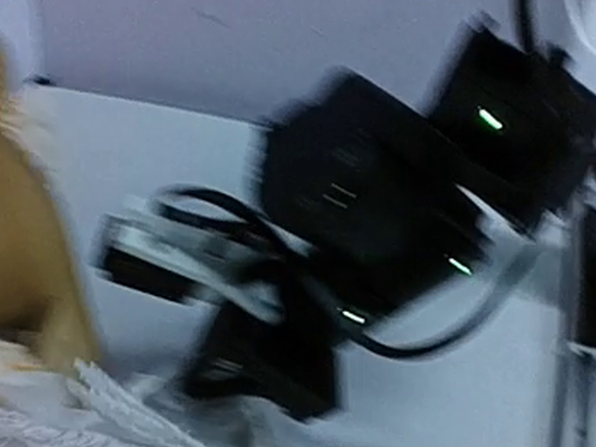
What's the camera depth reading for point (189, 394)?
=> It's about 362 millimetres away.
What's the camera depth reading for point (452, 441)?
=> It's about 342 millimetres away.
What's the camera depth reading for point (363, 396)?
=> It's about 371 millimetres away.
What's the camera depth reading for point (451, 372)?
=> It's about 390 millimetres away.
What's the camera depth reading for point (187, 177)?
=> It's about 588 millimetres away.
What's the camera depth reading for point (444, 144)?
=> It's about 235 millimetres away.
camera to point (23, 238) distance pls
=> It's about 272 millimetres away.
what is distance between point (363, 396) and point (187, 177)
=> Just about 311 millimetres.
